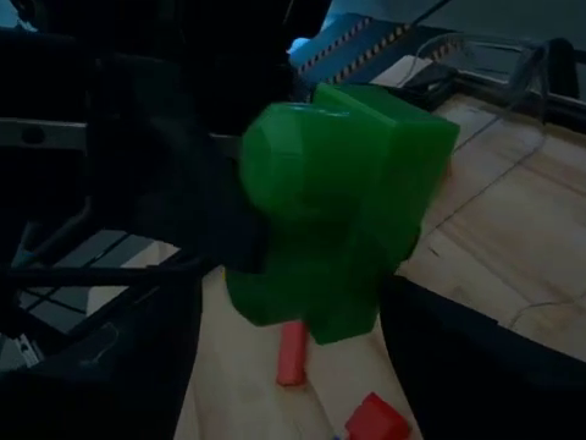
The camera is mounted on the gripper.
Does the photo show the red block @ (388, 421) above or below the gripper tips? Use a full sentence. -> In the photo, the red block @ (388, 421) is below the gripper tips.
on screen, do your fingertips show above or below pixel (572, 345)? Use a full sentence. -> The fingertips appear above pixel (572, 345) in the picture.
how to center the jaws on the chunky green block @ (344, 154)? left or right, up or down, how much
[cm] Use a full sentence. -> Depth aside, aligning with the chunky green block @ (344, 154) needs a move of 0.8 cm right and 4.0 cm up.
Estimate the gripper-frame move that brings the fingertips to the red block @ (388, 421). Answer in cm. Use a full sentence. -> In the end effector's own frame, reaching the red block @ (388, 421) takes a move of 9.5 cm right, 20.0 cm down and 13.9 cm forward.
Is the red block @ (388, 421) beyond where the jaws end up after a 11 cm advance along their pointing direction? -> Yep
